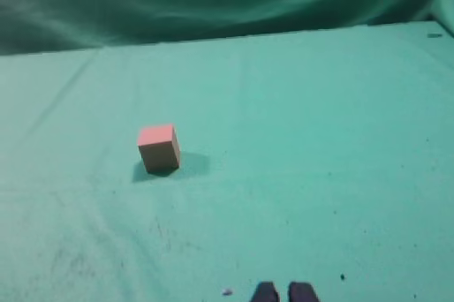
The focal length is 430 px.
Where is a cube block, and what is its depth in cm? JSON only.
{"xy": [157, 143], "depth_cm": 39.2}
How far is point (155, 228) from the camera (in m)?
0.346
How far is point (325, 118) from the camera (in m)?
0.458
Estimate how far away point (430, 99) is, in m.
0.469
